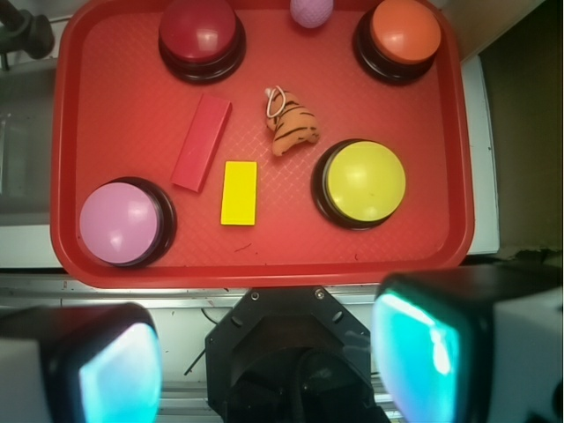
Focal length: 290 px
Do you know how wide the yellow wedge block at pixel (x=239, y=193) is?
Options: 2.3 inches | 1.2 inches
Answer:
1.2 inches
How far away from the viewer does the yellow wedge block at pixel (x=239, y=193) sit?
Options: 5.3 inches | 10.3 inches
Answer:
10.3 inches
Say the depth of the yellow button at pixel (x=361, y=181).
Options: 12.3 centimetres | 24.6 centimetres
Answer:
24.6 centimetres
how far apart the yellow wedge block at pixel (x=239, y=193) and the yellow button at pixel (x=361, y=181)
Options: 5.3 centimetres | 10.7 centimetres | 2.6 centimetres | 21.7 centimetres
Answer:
10.7 centimetres
